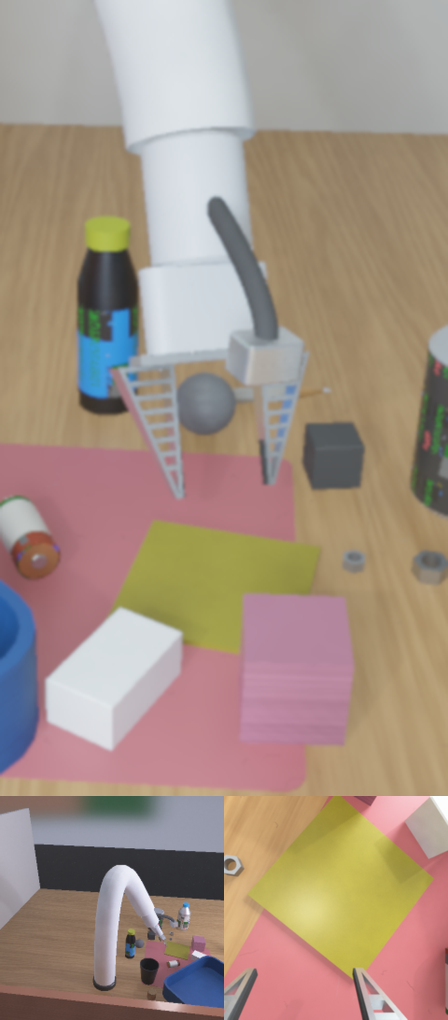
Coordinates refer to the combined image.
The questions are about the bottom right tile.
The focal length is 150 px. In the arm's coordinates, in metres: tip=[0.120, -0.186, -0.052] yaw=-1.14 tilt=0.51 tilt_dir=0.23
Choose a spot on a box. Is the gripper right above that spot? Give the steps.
Box: at (440, 823)
Where the gripper would land: (304, 959)
Error right in the image ≈ 0.093 m
Error up in the image ≈ 0.095 m
Image right, in the arm's axes = (cos(yaw), sin(yaw)) = (cos(-1.14), sin(-1.14)) = (0.418, -0.909)
Image up, in the arm's axes = (-sin(yaw), cos(yaw)) = (0.909, 0.418)
Move = error right · image right + error up · image up = 0.093 · (0.418, -0.909) + 0.095 · (0.909, 0.418) = (0.125, -0.045) m
Goal = tip + move = (0.120, -0.186) + (0.125, -0.045) = (0.245, -0.231) m
Distance to move = √(0.125² + (-0.045)²) = 0.133 m
Lined up (within 0.02 m)? 0.133 ≥ 0.02, so no
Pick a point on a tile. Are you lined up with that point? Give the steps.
Tile: at (342, 886)
Where the gripper would land: (304, 959)
Error right in the image ≈ 0.030 m
Error up in the image ≈ 0.055 m
Image right, in the arm's axes = (cos(yaw), sin(yaw)) = (cos(-1.14), sin(-1.14)) = (0.418, -0.909)
Image up, in the arm's axes = (-sin(yaw), cos(yaw)) = (0.909, 0.418)
Move = error right · image right + error up · image up = 0.030 · (0.418, -0.909) + 0.055 · (0.909, 0.418) = (0.063, -0.004) m
Goal = tip + move = (0.120, -0.186) + (0.063, -0.004) = (0.183, -0.190) m
Distance to move = √(0.063² + (-0.004)²) = 0.063 m
Lined up (within 0.02 m)? 0.063 ≥ 0.02, so no
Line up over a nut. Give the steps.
Nut: at (227, 861)
Where the gripper would land: (304, 959)
Error right in the image ≈ -0.054 m
Error up in the image ≈ 0.072 m
Image right, in the arm's axes = (cos(yaw), sin(yaw)) = (cos(-1.14), sin(-1.14)) = (0.418, -0.909)
Image up, in the arm's axes = (-sin(yaw), cos(yaw)) = (0.909, 0.418)
Move = error right · image right + error up · image up = -0.054 · (0.418, -0.909) + 0.072 · (0.909, 0.418) = (0.043, 0.079) m
Goal = tip + move = (0.120, -0.186) + (0.043, 0.079) = (0.163, -0.107) m
Distance to move = √(0.043² + 0.079²) = 0.090 m
Lined up already (within 0.02 m)? 0.090 ≥ 0.02, so no
